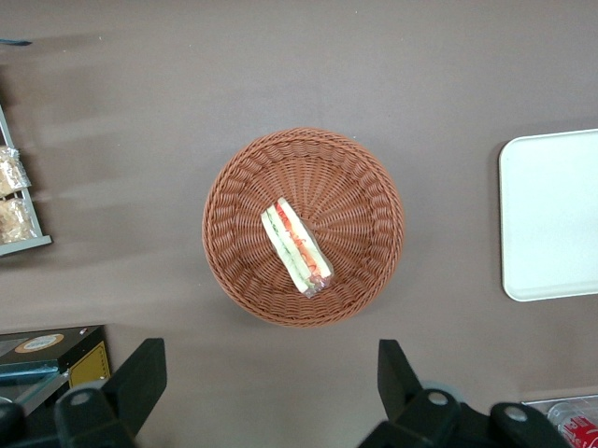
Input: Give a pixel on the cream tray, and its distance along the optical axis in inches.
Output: x=550, y=224, 22.9 in
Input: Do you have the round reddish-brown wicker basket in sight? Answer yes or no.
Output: Yes.
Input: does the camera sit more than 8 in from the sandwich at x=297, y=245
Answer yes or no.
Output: Yes.
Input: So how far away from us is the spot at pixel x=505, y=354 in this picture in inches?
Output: Approximately 24.2 in.
